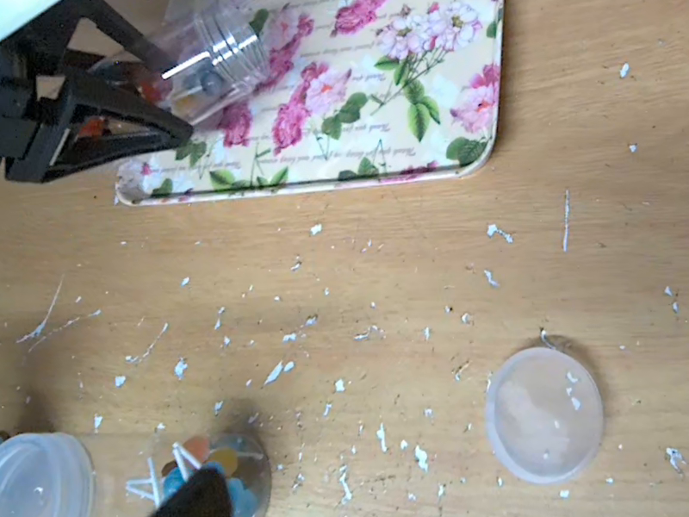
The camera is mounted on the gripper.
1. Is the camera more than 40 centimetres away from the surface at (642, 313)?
No.
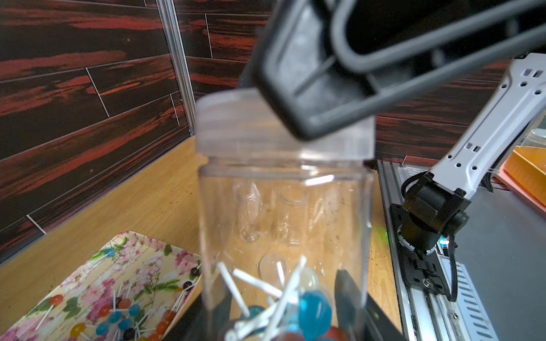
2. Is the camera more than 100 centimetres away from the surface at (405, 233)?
No.
